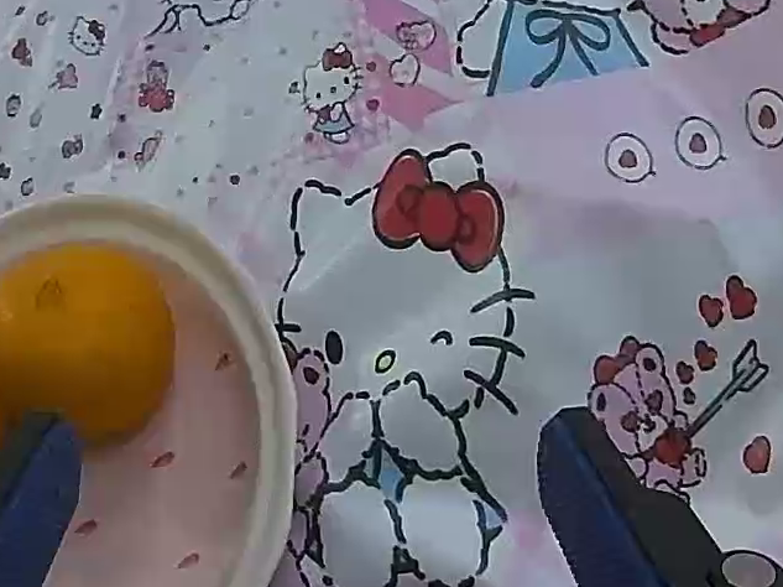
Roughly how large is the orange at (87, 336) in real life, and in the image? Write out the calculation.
True span ~ 6.3 cm
Endpoints: (75, 244), (101, 442)
Span in pixels = sqrt((101 - 75)**2 + (442 - 244)**2) = 200 px
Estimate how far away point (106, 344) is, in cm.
21.9
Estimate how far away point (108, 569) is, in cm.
22.7
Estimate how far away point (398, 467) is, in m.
0.201
